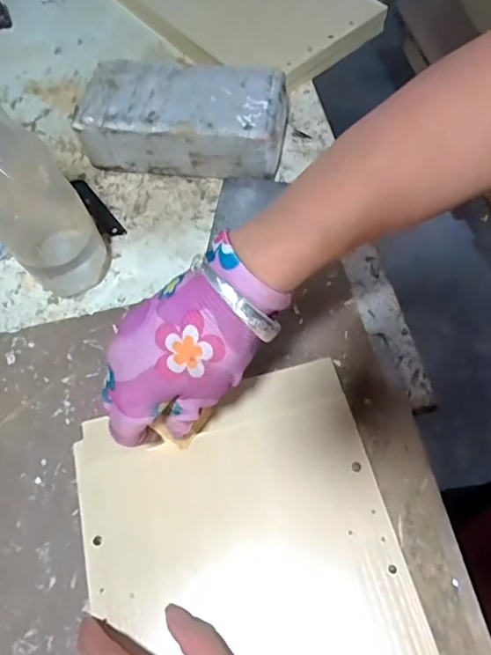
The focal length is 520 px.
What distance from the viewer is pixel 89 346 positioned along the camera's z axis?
1.511 feet

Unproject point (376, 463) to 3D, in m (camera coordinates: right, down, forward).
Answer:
(0.099, 0.103, 0.393)

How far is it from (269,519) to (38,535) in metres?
0.182

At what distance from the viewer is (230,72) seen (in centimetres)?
53.5

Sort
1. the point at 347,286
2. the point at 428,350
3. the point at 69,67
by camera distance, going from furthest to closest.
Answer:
the point at 428,350 → the point at 69,67 → the point at 347,286

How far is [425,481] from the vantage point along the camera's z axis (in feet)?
1.271

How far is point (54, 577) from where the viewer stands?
1.235 feet

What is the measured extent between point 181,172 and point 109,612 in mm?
416

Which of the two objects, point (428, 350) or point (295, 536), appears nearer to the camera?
point (295, 536)

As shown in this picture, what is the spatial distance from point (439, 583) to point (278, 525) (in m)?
0.121

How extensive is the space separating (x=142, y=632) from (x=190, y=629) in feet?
0.109

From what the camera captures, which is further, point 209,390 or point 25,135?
point 25,135

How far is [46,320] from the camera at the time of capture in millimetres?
494

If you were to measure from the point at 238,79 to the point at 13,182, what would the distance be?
0.266 meters

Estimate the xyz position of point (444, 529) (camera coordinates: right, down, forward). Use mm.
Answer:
(144, 146, 375)

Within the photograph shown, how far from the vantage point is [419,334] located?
4.603 ft

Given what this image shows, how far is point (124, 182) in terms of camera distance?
1.864 ft

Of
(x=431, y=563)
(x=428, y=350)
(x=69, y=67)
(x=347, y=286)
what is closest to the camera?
(x=431, y=563)

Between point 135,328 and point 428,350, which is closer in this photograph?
point 135,328

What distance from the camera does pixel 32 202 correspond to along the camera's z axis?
1.290ft

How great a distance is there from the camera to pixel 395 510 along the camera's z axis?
0.377m

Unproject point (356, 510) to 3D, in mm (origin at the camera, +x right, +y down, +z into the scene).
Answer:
(72, 119, 337)

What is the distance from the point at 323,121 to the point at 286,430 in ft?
1.240
